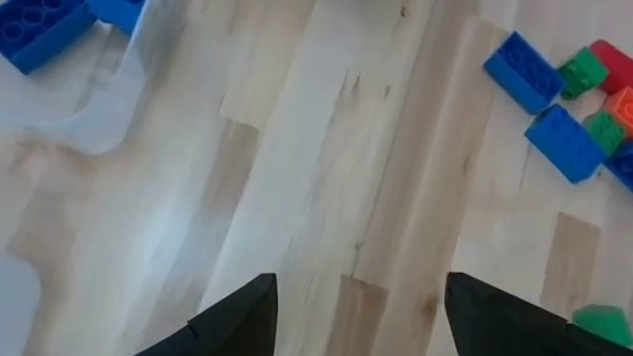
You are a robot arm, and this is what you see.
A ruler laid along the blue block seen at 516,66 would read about 65 mm.
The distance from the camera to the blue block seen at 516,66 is 340 mm.
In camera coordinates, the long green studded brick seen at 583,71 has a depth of 343 mm.
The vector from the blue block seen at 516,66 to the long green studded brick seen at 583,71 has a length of 60 mm.
